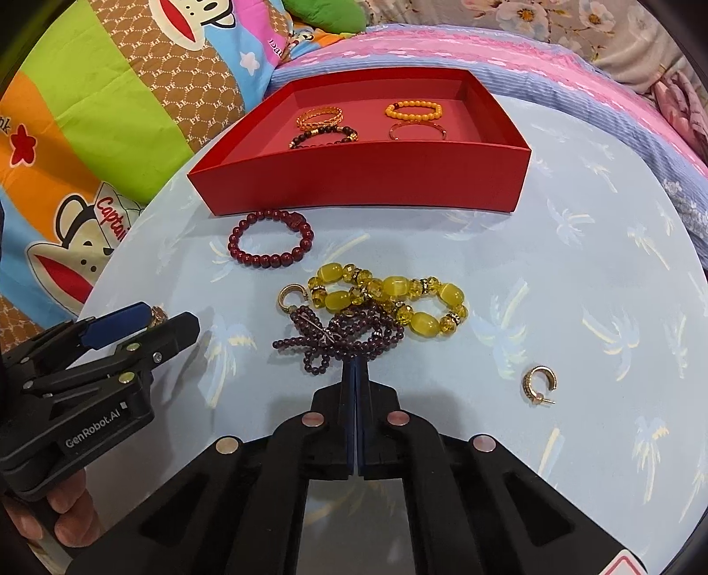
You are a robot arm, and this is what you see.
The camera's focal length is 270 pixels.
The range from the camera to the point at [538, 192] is 16.7 cm.
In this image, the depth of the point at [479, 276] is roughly 14.1 cm.
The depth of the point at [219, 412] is 12.6 cm.
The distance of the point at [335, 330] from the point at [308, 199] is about 10.0 cm.
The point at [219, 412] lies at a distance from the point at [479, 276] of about 16.1 cm.
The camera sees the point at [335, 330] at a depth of 13.5 cm.
